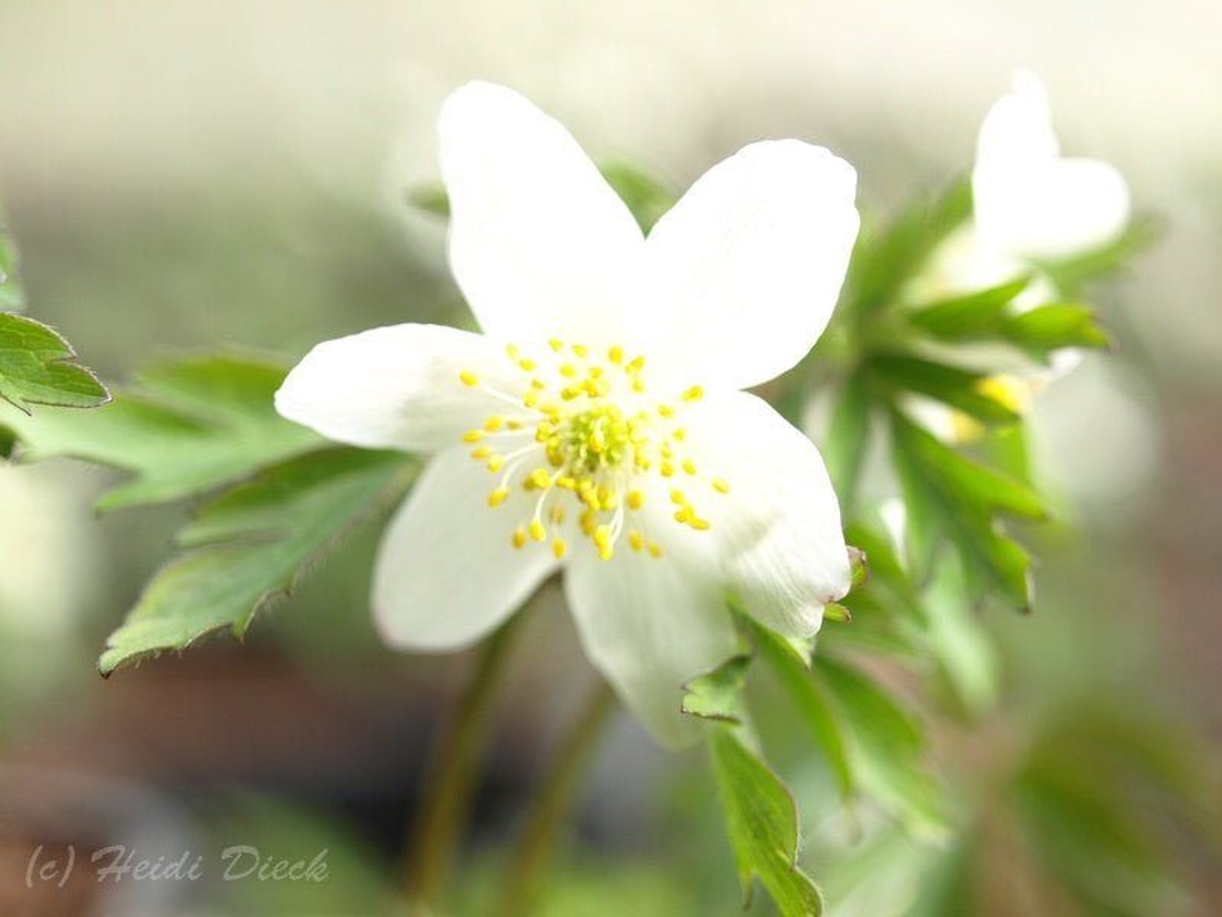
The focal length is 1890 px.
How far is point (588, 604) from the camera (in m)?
0.108
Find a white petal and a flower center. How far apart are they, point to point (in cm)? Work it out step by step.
White petal: at (532, 223), depth ≈ 10.2 cm
Flower center: at (587, 450), depth ≈ 10.8 cm
Difference across the image ≈ 1.2 cm
Depth difference = 10.8 − 10.2 = 0.6 cm
Total distance = √(difference across the image² + depth difference²) = √(1.2² + 0.6²) = 1.3 cm
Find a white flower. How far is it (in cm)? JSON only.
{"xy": [602, 404], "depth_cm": 10.8}
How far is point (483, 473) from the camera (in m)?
0.108
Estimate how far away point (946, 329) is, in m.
0.113
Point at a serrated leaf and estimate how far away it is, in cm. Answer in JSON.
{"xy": [177, 430], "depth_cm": 11.4}
